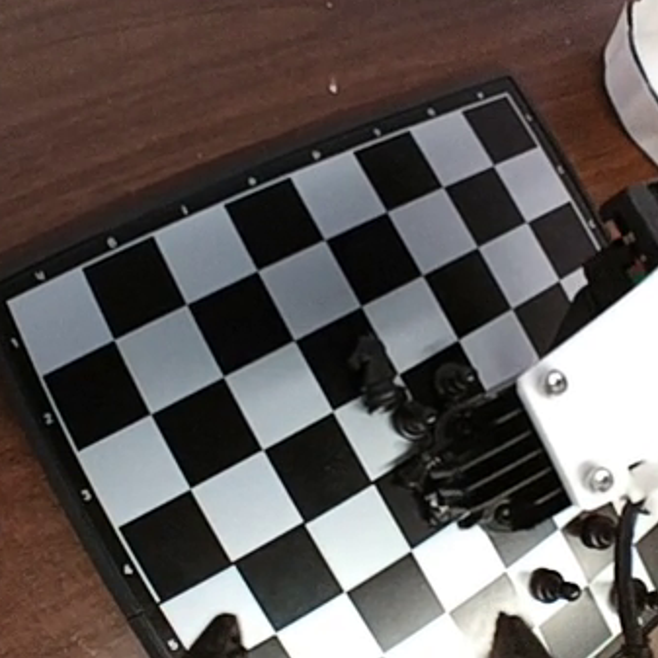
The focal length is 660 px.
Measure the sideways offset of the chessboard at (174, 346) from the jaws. Left 0.075 m.
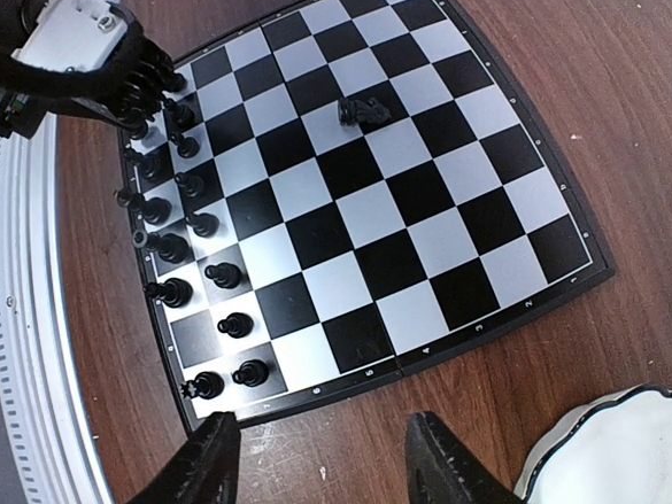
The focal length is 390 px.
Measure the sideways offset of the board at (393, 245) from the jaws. Right 0.041 m.
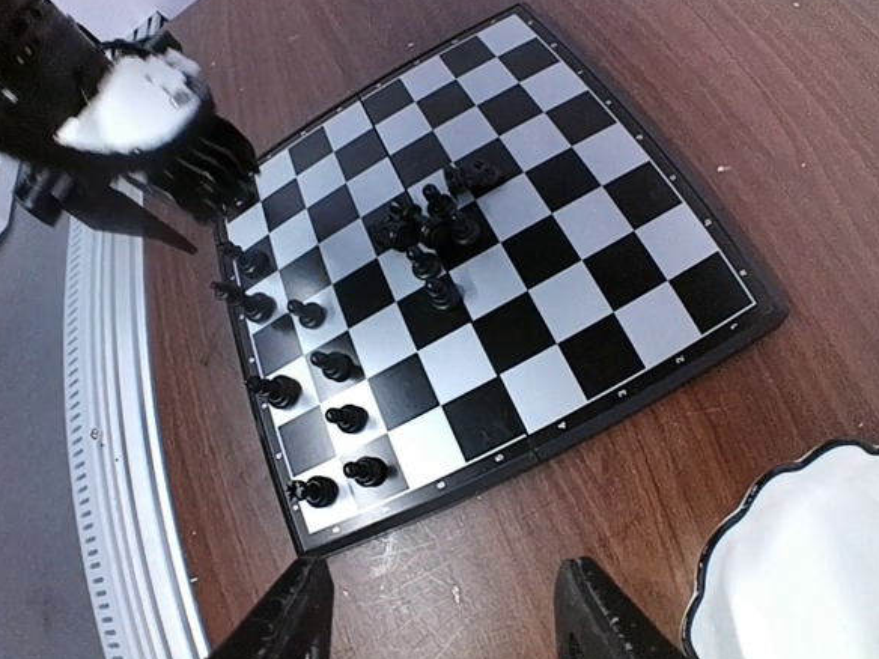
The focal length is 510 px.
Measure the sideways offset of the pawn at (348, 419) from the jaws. Left 0.047 m.
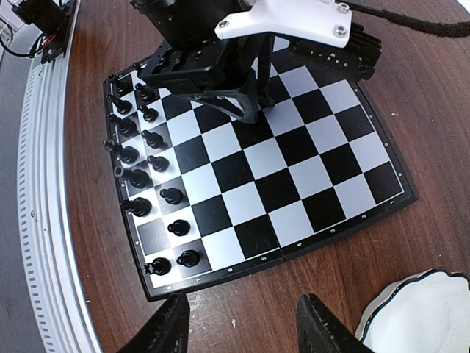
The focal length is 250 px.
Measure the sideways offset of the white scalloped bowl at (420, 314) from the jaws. Right 0.168 m.
